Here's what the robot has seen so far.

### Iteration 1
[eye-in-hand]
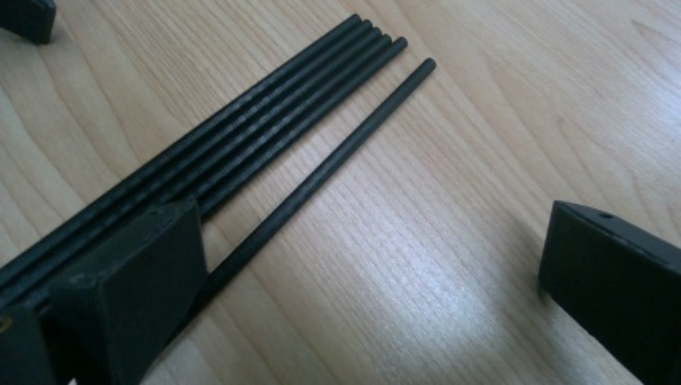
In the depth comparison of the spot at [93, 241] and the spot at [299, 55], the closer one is the spot at [93, 241].
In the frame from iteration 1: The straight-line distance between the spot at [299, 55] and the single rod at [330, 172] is 4.4 cm.

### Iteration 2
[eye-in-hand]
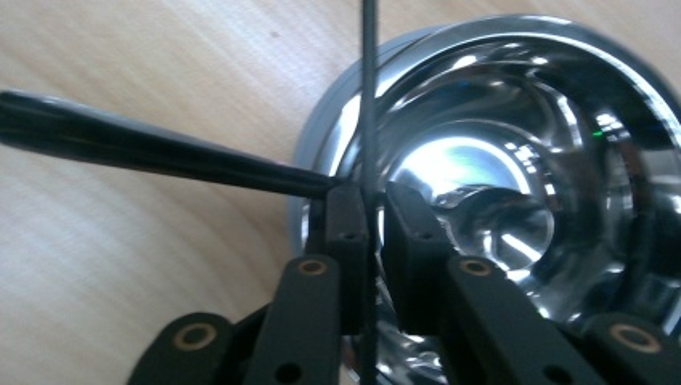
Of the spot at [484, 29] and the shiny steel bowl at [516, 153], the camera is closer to the spot at [484, 29].
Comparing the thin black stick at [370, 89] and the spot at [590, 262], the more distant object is the spot at [590, 262].
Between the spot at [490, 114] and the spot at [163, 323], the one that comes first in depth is the spot at [490, 114].
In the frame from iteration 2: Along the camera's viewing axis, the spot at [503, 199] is 13.7 cm out.
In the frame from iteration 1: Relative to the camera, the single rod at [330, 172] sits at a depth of 10.5 cm.

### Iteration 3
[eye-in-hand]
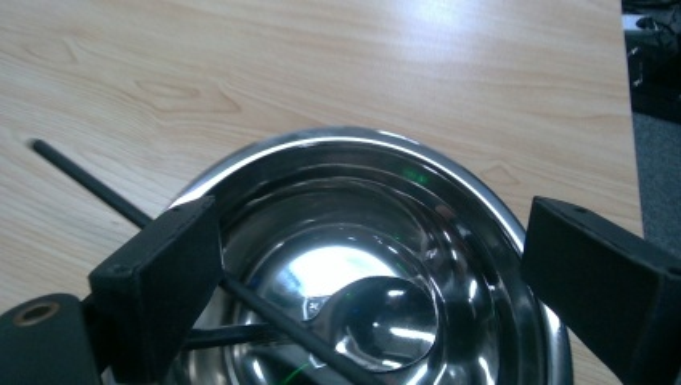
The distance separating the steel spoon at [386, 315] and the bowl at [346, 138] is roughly 7.1 cm.
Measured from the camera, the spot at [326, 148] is 13.3 cm away.
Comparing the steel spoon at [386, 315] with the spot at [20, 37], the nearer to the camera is the steel spoon at [386, 315].

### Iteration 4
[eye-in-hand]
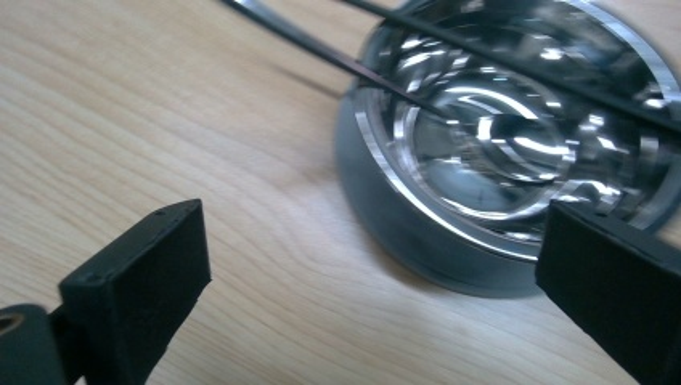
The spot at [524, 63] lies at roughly 18.1 cm from the camera.

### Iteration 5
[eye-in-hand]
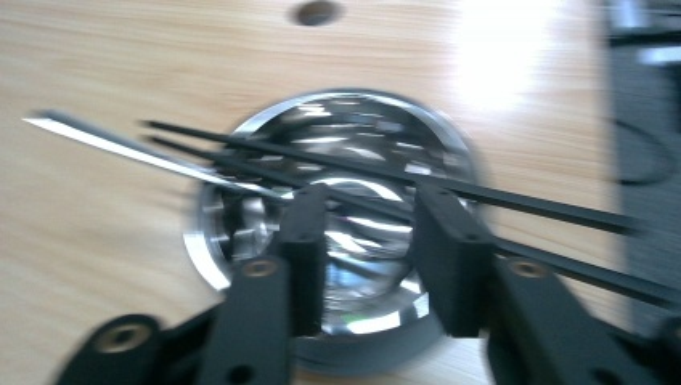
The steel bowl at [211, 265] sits 14.0 cm from the camera.

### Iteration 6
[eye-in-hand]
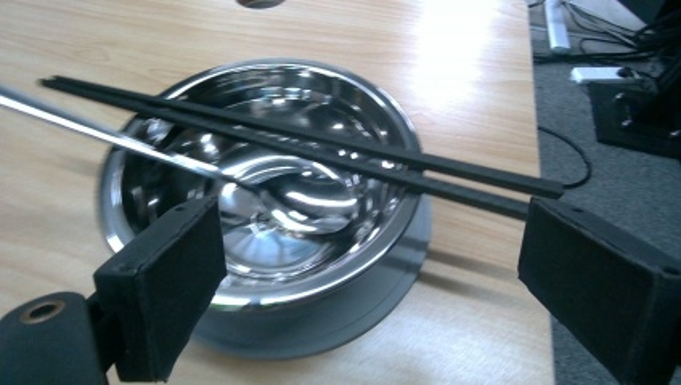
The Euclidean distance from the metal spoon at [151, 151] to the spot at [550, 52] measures 164.7 cm.
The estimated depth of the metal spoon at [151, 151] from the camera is 15.5 cm.
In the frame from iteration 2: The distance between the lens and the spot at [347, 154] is 8.8 cm.
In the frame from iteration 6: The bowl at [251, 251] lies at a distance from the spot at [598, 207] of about 109.4 cm.
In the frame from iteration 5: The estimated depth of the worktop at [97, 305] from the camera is 19.4 cm.
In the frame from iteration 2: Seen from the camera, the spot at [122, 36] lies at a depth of 14.3 cm.
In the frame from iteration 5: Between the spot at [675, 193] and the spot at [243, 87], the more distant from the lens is the spot at [675, 193].
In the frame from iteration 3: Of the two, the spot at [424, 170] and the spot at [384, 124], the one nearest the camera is the spot at [424, 170].
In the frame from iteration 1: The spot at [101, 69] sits 11.9 cm from the camera.
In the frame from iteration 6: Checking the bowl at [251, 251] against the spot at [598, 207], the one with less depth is the bowl at [251, 251].
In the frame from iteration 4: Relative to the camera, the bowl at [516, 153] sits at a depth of 17.5 cm.
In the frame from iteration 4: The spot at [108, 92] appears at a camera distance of 19.9 cm.
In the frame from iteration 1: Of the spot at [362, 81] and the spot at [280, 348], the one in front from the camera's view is the spot at [280, 348].
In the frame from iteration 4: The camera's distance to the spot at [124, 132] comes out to 18.9 cm.
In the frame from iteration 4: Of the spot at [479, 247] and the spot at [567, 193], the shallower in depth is the spot at [479, 247].
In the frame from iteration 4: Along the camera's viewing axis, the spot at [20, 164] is 18.2 cm out.
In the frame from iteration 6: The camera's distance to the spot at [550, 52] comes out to 139.8 cm.
